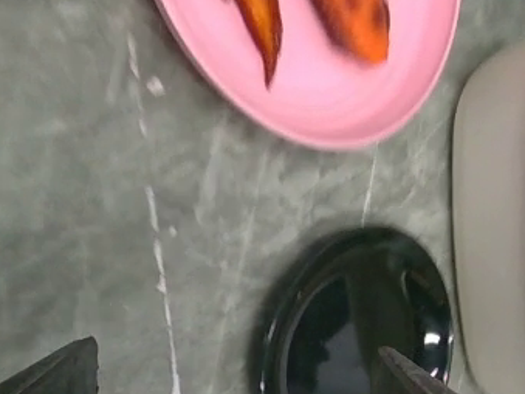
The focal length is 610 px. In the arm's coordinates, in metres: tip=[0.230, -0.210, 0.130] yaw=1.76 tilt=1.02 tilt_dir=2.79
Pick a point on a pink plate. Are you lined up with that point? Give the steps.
Pink plate: pixel (325, 101)
Where the gripper would land, going straight down: (55, 312)
Error right in the image: about 0.135 m
Error up in the image: about 0.099 m
Image right, in the arm's axes = (cos(yaw), sin(yaw)) = (cos(1.76), sin(1.76)) = (-0.188, 0.982)
Image up, in the arm's axes = (-sin(yaw), cos(yaw)) = (-0.982, -0.188)
Move = error right * image right + error up * image up = 0.135 * (-0.188, 0.982) + 0.099 * (-0.982, -0.188) = (-0.123, 0.114) m
New position = tip + move = (0.230, -0.210) + (-0.123, 0.114) = (0.107, -0.096) m
Distance to move = sqrt((-0.123)^2 + 0.114^2) = 0.168 m
Lined up (within 0.02 m)? 0.168 >= 0.02, so no
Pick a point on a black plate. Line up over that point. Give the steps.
Black plate: pixel (363, 292)
Where the gripper would land, going straight down: (55, 312)
Error right in the image: about 0.165 m
Error up in the image: about 0.002 m
Image right, in the arm's axes = (cos(yaw), sin(yaw)) = (cos(1.76), sin(1.76)) = (-0.188, 0.982)
Image up, in the arm's axes = (-sin(yaw), cos(yaw)) = (-0.982, -0.188)
Move = error right * image right + error up * image up = 0.165 * (-0.188, 0.982) + 0.002 * (-0.982, -0.188) = (-0.033, 0.162) m
New position = tip + move = (0.230, -0.210) + (-0.033, 0.162) = (0.197, -0.048) m
Distance to move = sqrt((-0.033)^2 + 0.162^2) = 0.165 m
Already lined up (within 0.02 m)? 0.165 >= 0.02, so no
